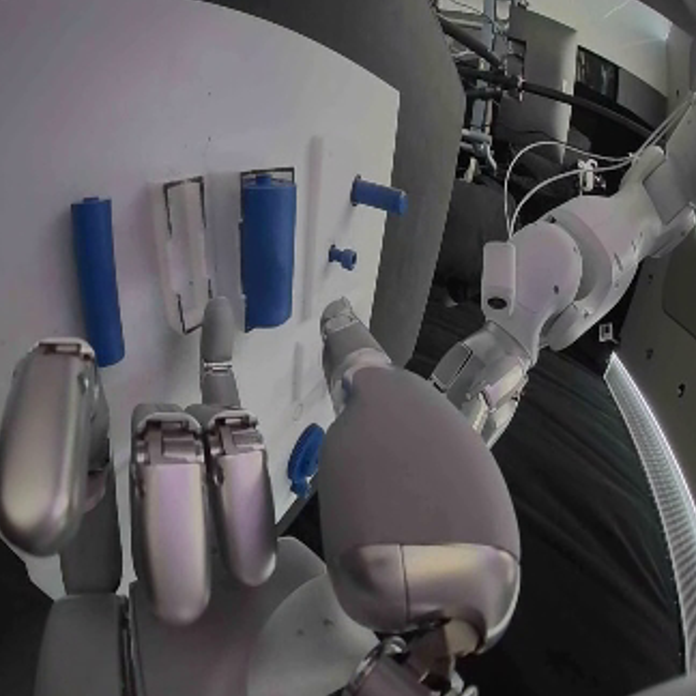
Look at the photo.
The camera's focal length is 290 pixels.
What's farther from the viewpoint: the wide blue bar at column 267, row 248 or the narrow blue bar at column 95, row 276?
The wide blue bar
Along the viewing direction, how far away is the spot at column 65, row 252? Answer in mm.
Roughly 67 mm
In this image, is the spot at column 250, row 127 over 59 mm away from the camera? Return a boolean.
True
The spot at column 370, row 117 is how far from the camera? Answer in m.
Roughly 0.231 m
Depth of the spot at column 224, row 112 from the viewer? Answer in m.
Roughly 0.111 m
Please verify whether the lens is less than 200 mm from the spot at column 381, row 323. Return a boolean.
False
